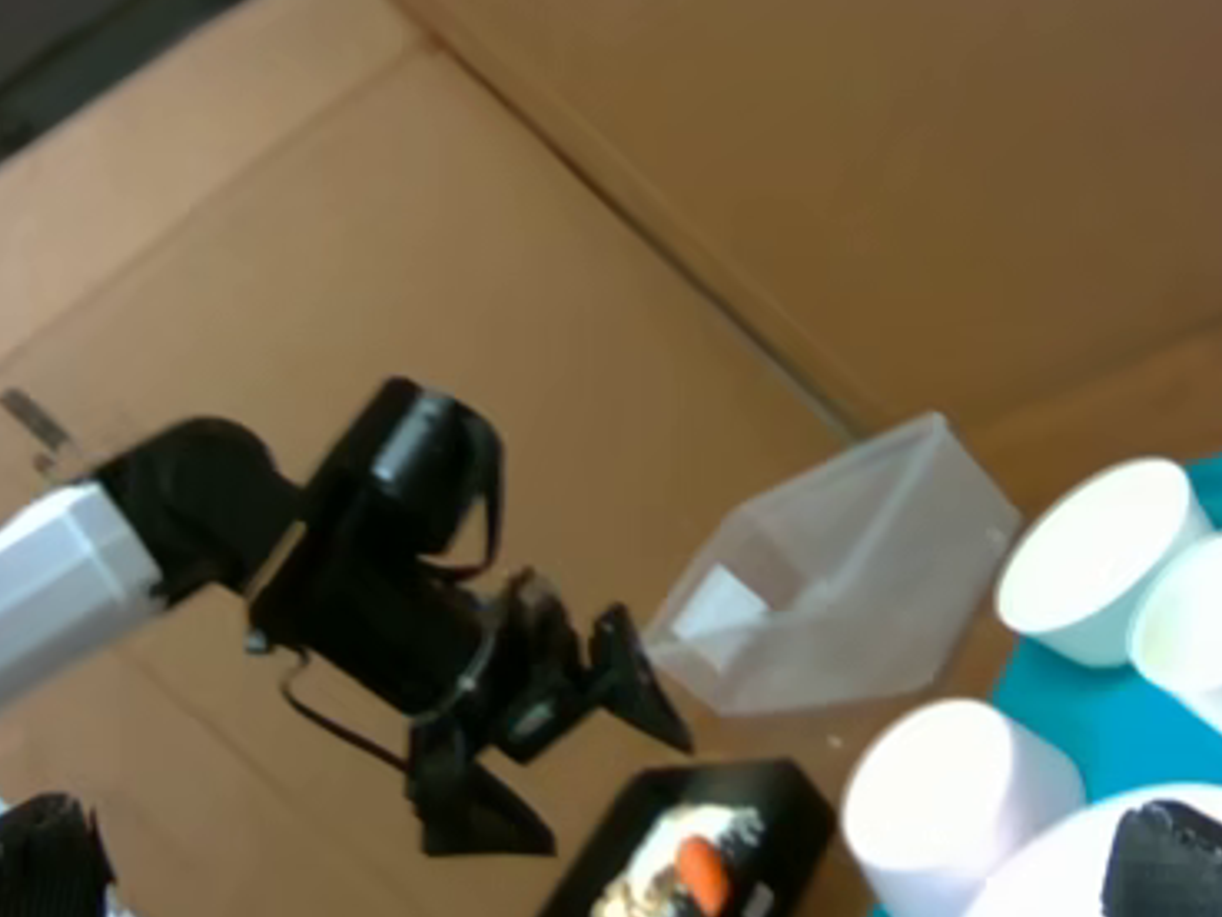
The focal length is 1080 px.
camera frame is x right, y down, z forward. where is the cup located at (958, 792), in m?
(0.161, 0.151, 0.489)

